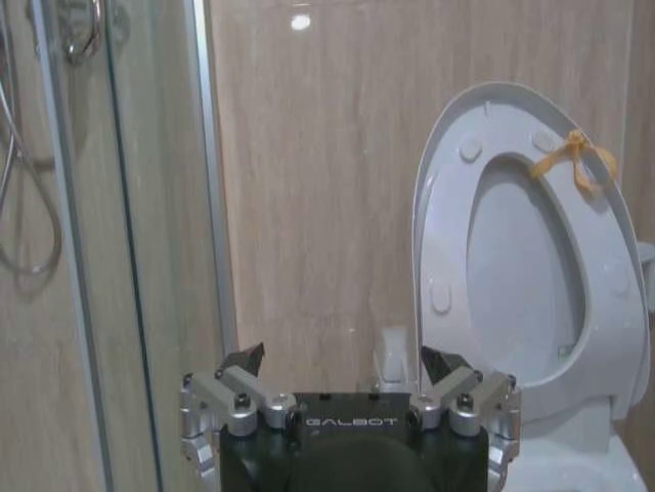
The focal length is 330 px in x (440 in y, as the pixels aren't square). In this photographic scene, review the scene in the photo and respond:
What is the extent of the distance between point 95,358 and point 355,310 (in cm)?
59.8

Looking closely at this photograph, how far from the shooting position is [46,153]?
857 millimetres

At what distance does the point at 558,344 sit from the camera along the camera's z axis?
24.58 inches

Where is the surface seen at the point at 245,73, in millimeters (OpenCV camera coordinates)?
(-219, -338, 843)

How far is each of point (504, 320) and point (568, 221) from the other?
0.170 meters

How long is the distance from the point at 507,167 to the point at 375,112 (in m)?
0.362

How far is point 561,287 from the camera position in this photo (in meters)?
0.609

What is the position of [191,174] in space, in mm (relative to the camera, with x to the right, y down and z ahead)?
(-337, -137, 800)

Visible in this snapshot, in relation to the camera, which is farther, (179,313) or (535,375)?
(179,313)

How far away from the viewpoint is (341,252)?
899 mm

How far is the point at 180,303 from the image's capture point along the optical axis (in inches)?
28.49

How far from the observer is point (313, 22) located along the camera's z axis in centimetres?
83.4

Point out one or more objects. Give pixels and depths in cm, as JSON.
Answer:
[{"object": "raised seat", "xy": [450, 236], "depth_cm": 57.1}]

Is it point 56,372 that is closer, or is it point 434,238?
point 434,238

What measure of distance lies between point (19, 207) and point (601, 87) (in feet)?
5.113

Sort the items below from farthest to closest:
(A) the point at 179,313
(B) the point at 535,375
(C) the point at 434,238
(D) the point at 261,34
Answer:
(D) the point at 261,34
(A) the point at 179,313
(B) the point at 535,375
(C) the point at 434,238

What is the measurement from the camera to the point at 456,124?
24.01 inches

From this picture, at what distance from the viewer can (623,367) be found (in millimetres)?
559
